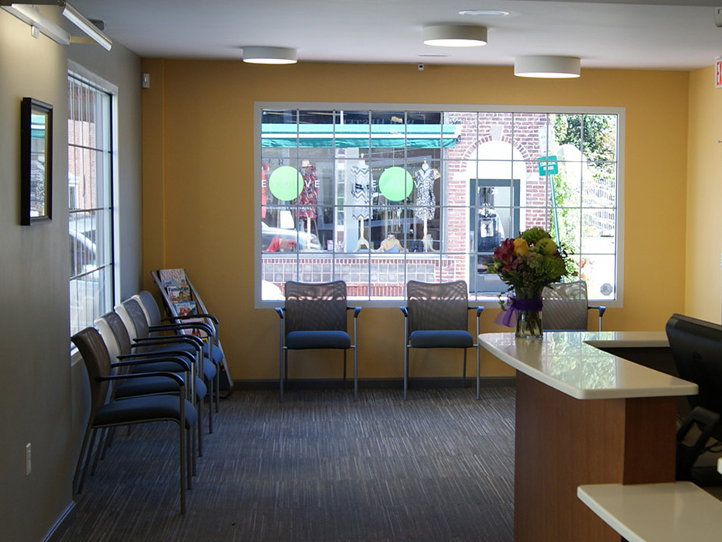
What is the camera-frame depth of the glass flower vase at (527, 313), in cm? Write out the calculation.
Edge pixels: (529, 289), (529, 338)
Actual size across the view ≈ 19.3 cm
Apparent size = 338 - 289 = 49 px
Focal length ≈ 980 px
Distance from the camera = focal length · actual size / apparent size = 980 · 19.3 / 49 = 386.0 cm
